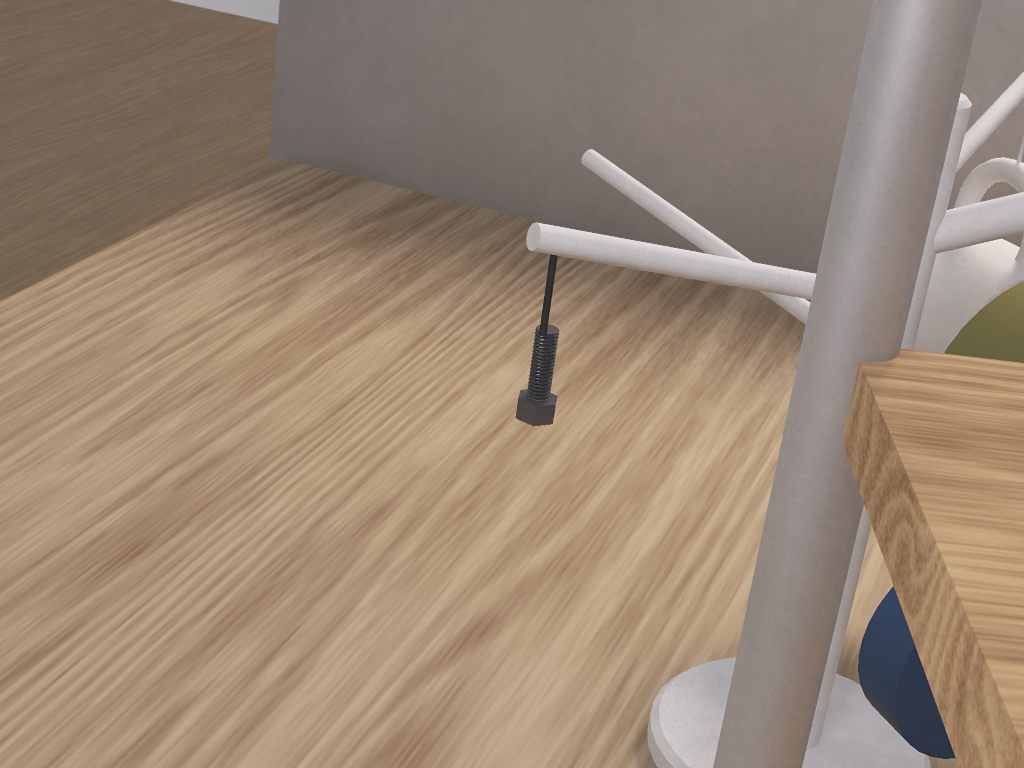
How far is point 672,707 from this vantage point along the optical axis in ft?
2.278

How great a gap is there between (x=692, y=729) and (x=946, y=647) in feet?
1.408

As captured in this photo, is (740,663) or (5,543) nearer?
(740,663)

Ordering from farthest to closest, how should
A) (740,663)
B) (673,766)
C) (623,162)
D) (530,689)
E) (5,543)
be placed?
(623,162)
(5,543)
(530,689)
(673,766)
(740,663)

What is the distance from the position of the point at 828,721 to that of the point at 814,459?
37.5cm

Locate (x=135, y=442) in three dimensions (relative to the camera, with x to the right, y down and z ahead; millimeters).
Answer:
(-188, 29, 872)

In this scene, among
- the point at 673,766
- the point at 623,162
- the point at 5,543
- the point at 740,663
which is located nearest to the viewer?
the point at 740,663

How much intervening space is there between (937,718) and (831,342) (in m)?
0.202

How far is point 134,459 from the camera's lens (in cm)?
85.5

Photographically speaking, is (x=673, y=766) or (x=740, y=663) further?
(x=673, y=766)

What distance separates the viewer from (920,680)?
19.39 inches

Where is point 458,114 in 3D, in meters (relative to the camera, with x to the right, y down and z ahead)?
(-0.038, -0.193, 1.246)

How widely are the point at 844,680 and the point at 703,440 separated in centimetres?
24.8

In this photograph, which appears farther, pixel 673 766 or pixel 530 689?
pixel 530 689

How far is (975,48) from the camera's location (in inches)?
43.42

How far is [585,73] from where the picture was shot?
120.1cm

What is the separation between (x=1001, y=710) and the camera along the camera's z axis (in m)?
0.236

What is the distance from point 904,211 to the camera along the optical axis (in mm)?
328

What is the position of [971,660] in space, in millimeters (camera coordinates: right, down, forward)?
(66, 40, 252)

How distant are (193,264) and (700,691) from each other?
1.699 ft

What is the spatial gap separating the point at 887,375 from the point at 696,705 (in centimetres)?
38.5

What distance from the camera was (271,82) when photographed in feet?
15.204

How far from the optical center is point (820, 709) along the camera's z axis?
673 mm
